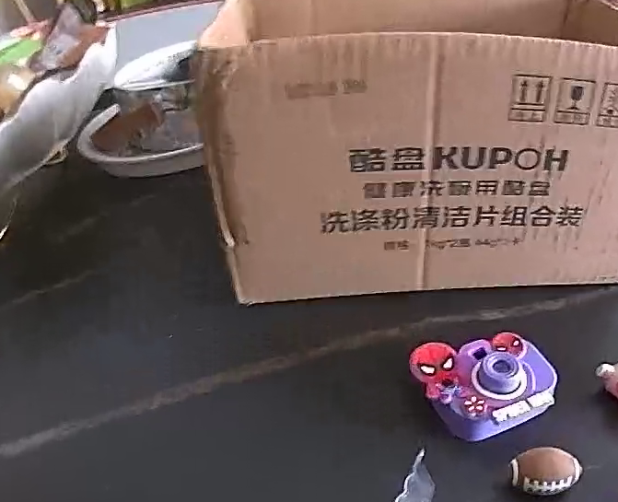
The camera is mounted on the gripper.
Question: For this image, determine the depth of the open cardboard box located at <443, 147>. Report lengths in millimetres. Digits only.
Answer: 261

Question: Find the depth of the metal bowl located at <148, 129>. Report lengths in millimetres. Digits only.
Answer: 475

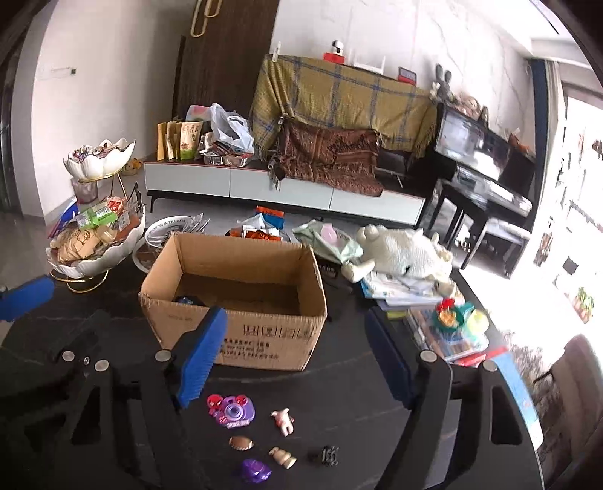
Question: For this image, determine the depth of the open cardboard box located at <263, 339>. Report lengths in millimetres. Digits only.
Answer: 272

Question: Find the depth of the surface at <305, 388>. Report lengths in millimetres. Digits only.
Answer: 314

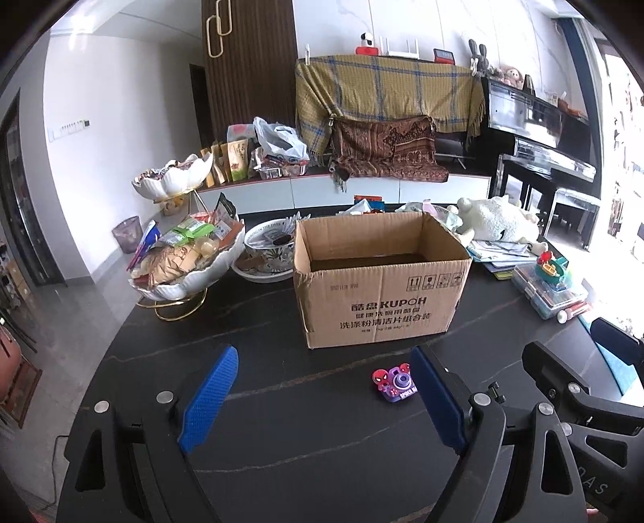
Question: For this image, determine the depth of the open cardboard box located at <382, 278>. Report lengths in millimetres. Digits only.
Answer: 291

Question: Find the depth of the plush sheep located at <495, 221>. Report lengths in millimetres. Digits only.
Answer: 489

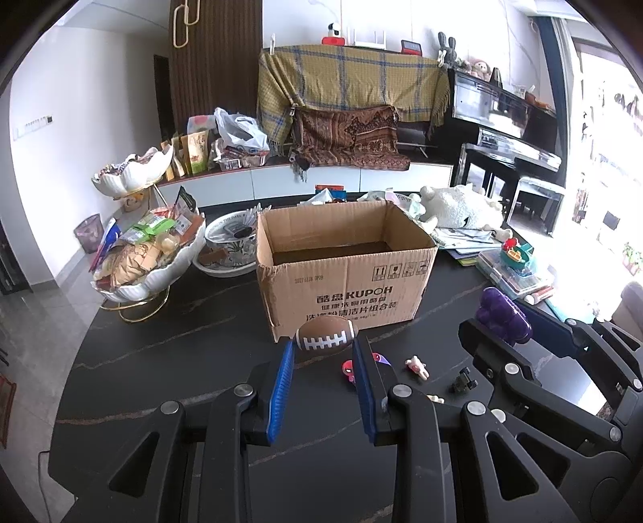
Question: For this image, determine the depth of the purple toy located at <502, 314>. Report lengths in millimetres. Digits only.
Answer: 102

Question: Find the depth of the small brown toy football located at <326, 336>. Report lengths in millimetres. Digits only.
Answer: 116

